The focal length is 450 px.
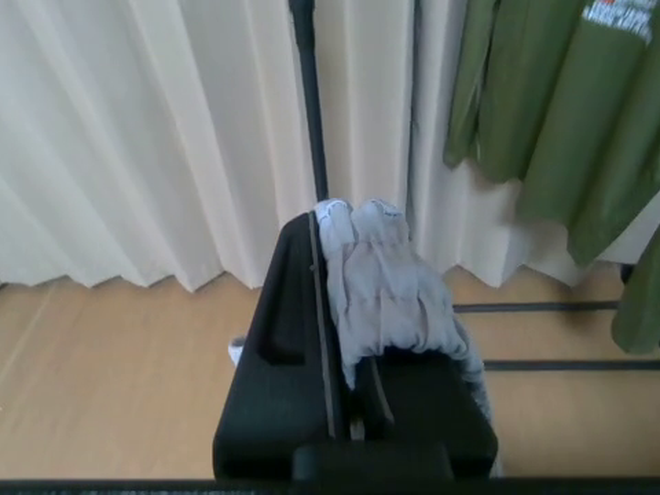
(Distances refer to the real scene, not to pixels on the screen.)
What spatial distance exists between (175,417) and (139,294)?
42.2 cm

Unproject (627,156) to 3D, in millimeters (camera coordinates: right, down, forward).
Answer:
(415, -129, 665)

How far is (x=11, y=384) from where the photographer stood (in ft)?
3.767

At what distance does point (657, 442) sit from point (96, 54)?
4.335 feet

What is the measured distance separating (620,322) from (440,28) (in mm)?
586

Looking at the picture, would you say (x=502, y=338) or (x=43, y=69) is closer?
(x=43, y=69)

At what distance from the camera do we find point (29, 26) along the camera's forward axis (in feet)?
2.534

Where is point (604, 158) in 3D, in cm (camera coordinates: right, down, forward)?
(40.7, -13.3, 70.7)

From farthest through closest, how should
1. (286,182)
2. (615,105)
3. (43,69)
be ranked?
(286,182)
(43,69)
(615,105)

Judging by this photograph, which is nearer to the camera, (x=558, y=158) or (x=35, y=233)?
(x=558, y=158)

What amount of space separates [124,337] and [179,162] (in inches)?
21.74

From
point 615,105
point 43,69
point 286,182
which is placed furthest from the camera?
point 286,182

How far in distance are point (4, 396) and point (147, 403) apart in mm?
417

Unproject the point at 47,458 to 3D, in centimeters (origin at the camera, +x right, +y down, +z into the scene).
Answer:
(-67.9, 50.7, 101.2)

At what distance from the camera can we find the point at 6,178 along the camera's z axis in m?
1.029

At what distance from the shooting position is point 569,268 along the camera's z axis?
113.9 centimetres

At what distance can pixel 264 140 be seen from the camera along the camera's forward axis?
0.980 meters

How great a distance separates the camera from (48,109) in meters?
0.886

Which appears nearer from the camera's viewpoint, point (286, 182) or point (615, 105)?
point (615, 105)

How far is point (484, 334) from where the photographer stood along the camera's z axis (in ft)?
3.732

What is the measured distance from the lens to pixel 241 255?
1173 mm

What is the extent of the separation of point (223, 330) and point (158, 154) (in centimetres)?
50.5

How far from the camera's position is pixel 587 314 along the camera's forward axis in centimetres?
115.4
